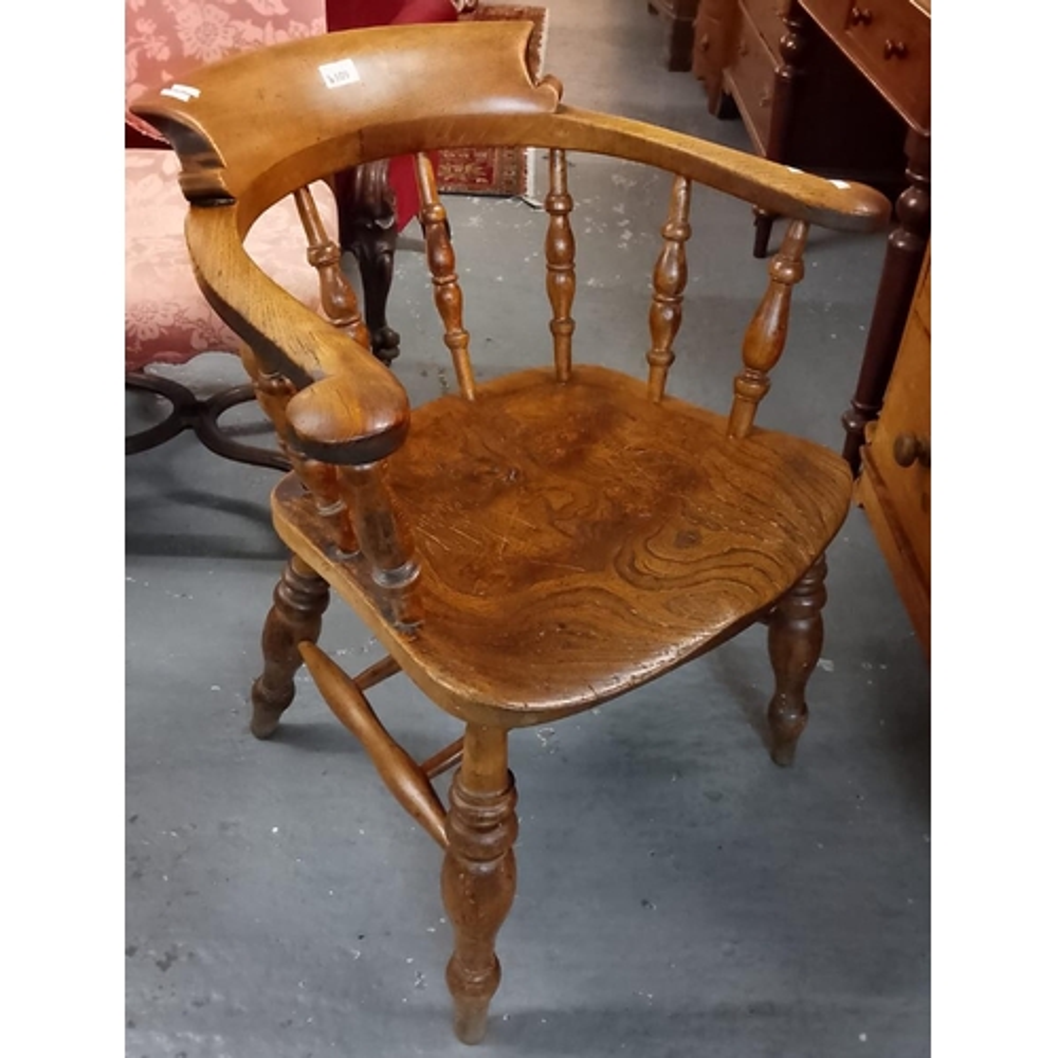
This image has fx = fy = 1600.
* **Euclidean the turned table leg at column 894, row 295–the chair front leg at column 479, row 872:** 1.2 m
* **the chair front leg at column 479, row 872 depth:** 1.7 m
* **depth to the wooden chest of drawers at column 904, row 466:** 2.3 m
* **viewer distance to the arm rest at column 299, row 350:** 1.5 m
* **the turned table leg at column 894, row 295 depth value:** 2.4 m
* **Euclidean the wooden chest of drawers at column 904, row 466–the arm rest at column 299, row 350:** 1.1 m
